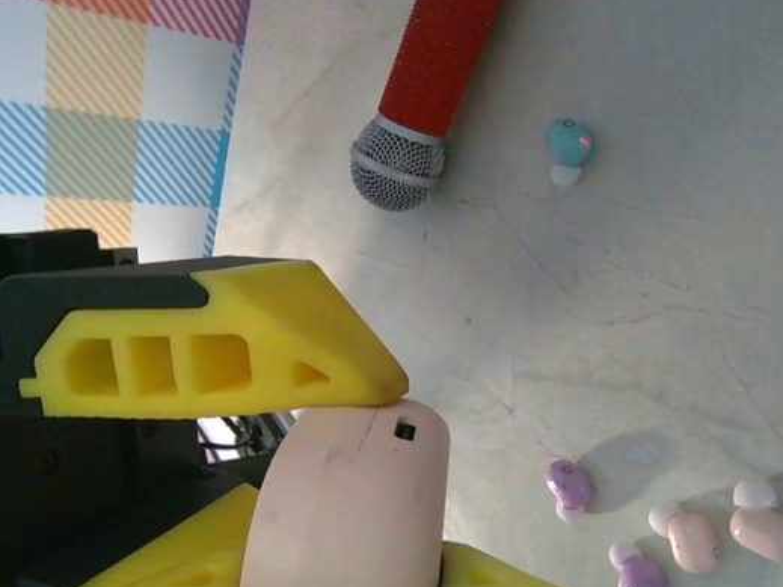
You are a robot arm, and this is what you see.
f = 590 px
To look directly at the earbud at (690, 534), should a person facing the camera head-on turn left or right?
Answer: left
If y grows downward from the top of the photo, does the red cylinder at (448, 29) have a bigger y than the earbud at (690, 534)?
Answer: no
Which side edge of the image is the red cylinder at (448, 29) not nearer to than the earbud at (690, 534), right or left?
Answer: right
